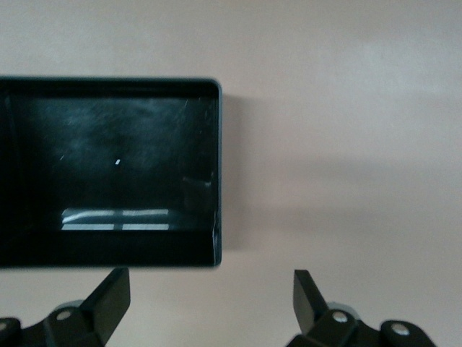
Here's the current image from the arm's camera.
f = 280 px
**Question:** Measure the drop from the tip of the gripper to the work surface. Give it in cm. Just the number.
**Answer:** 28.3

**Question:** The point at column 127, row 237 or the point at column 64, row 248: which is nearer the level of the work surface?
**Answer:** point at column 127, row 237

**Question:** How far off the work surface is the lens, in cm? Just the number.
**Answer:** 42.8

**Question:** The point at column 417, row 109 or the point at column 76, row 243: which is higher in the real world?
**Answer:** point at column 76, row 243

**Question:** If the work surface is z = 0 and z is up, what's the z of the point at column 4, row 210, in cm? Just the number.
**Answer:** 3.8

